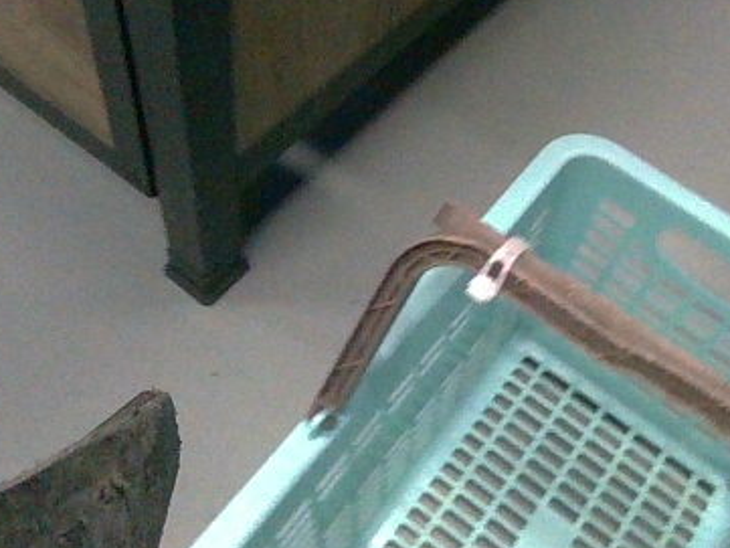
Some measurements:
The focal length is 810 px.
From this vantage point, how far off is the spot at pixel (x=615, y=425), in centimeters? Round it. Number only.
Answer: 59
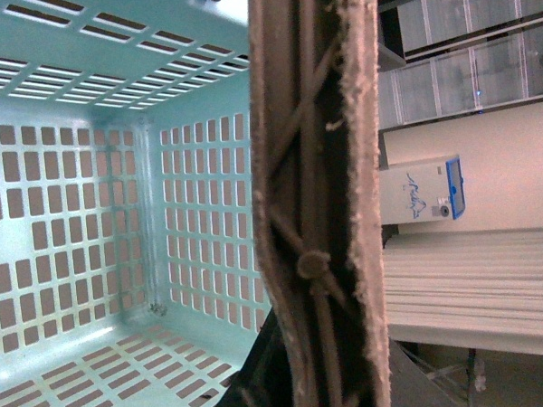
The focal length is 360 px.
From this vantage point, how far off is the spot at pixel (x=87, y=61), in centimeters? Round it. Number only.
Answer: 22
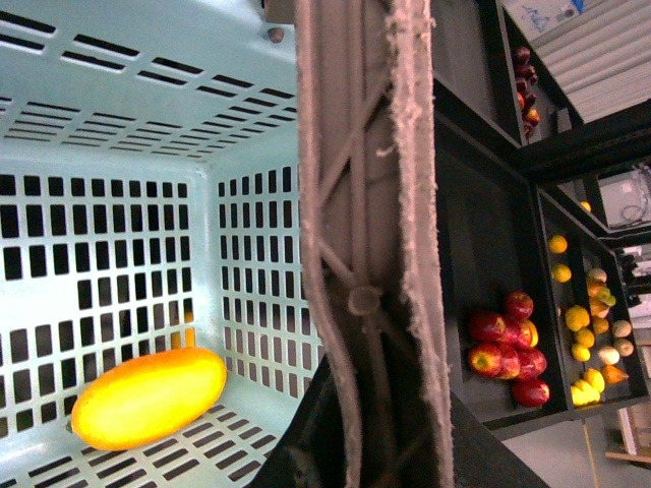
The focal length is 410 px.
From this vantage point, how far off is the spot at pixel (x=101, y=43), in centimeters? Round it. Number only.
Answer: 15
